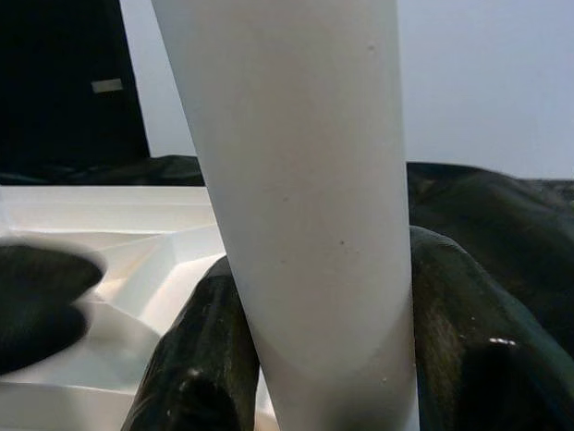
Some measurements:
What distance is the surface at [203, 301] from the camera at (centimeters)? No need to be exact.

It's about 7 centimeters away.

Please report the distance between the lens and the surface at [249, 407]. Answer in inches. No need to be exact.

Its depth is about 3 inches.

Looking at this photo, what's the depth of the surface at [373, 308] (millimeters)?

It's about 63 millimeters away.

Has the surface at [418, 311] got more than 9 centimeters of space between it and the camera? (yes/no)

No.

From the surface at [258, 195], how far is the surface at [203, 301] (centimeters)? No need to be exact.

Just about 2 centimeters.

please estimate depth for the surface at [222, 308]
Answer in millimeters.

Roughly 66 millimeters from the viewpoint.

